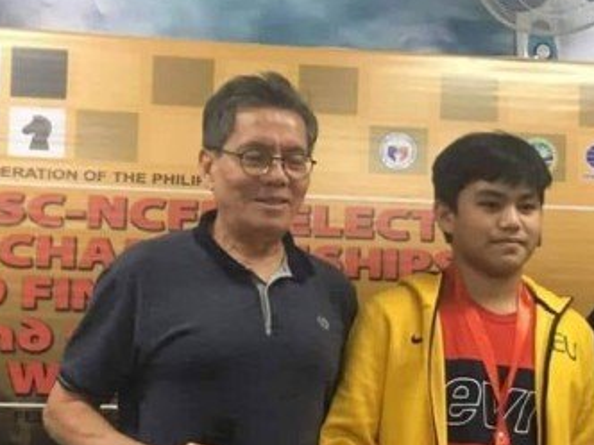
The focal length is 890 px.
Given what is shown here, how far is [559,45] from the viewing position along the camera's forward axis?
10.0 ft

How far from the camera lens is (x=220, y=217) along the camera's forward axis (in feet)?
5.94

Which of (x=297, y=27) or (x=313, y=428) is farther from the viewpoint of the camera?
(x=297, y=27)

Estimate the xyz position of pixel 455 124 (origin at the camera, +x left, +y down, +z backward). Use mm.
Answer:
(-505, -311, -2840)

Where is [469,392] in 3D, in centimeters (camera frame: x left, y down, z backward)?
(-32, 32, -162)

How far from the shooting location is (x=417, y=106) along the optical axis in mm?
2836

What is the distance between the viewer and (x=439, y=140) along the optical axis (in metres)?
2.83

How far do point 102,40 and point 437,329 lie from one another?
1.63 m

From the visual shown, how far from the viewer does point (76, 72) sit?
2804 mm

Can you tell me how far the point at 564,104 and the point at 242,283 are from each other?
1.56 m

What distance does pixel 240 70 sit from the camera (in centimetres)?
285

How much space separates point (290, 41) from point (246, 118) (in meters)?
1.36

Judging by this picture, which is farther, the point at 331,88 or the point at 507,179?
the point at 331,88

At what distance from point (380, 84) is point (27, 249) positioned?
3.95 ft

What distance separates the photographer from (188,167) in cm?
280

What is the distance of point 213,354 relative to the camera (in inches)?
65.0

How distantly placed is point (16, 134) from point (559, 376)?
1.84 m

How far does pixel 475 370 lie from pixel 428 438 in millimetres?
157

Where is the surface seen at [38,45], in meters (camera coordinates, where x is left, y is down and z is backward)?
(0.79, -0.54, -2.81)

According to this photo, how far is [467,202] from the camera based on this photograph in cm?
171

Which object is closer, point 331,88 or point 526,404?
point 526,404
